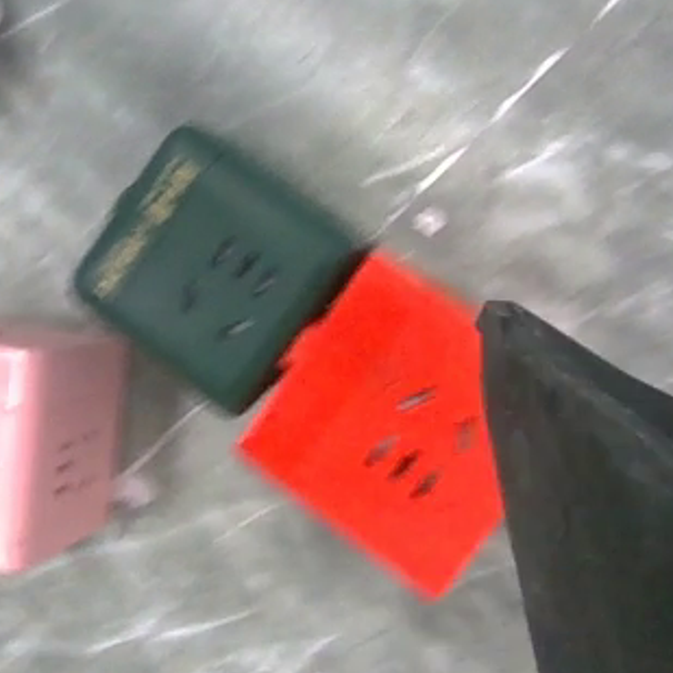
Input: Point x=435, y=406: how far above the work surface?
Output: About 6.5 centimetres
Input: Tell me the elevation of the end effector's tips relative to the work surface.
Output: About 14.0 centimetres
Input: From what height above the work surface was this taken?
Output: About 28.2 centimetres
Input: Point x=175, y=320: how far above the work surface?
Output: About 5.8 centimetres
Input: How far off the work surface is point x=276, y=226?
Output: About 5.9 centimetres
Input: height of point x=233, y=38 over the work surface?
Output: About 0.0 centimetres
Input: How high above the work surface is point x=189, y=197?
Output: About 6.0 centimetres
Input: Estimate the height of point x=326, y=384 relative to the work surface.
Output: About 6.8 centimetres
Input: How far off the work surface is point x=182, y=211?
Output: About 5.9 centimetres
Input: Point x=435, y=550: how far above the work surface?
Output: About 6.6 centimetres
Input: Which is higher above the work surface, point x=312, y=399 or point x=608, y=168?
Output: Point x=312, y=399
